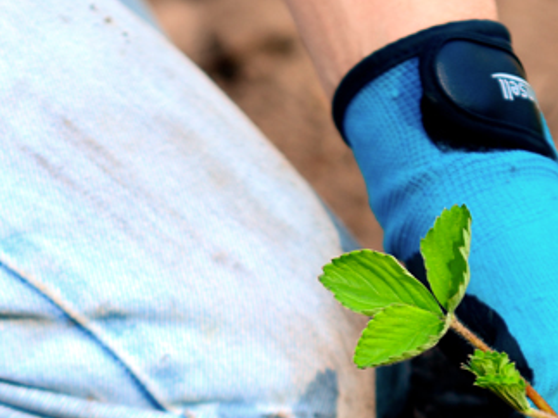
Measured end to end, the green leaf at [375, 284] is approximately 0.034 m.
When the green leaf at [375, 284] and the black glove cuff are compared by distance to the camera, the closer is the green leaf.
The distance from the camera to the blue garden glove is 0.406 m.
